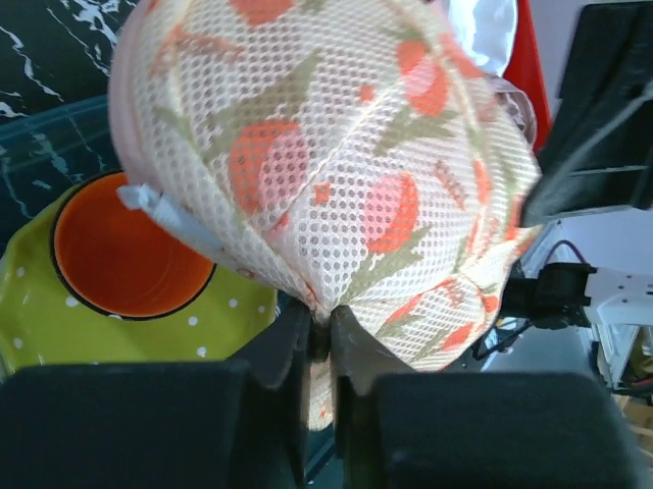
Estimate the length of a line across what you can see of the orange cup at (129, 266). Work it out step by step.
Actual size ≈ 8.1 cm
Opposite edges: (65, 201), (174, 311)
Apparent size = sqrt((174 - 65)^2 + (311 - 201)^2) = 155 px
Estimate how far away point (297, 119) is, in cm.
11.4
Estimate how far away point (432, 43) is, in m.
0.16
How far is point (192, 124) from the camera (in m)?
0.11
